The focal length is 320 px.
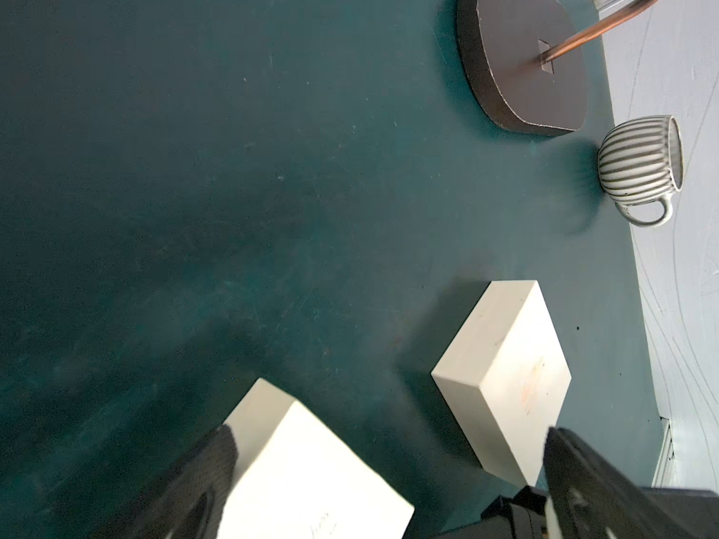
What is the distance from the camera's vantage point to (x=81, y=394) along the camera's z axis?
0.108 meters

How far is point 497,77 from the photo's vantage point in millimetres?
219

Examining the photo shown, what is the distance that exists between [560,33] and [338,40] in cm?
25.6

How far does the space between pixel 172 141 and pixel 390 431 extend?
160 millimetres

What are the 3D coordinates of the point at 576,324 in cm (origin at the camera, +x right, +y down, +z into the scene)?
(23.8, 5.6, 32.7)

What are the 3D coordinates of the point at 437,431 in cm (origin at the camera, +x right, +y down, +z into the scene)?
(5.0, 9.4, 19.5)

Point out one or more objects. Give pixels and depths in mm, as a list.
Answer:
- white box (305, 484): 108 mm

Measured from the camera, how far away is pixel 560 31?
28.7 centimetres

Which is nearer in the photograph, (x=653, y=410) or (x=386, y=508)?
(x=386, y=508)

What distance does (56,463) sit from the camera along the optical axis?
0.341 feet

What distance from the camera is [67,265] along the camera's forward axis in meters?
0.107

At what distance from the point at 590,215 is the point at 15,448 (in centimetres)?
48.1

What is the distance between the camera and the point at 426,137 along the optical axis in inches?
7.95

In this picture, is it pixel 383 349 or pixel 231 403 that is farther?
pixel 383 349

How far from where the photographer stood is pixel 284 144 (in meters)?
0.148

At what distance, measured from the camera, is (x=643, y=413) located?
0.469 m

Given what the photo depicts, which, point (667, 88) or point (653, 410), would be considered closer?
point (667, 88)

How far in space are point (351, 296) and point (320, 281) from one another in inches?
0.74
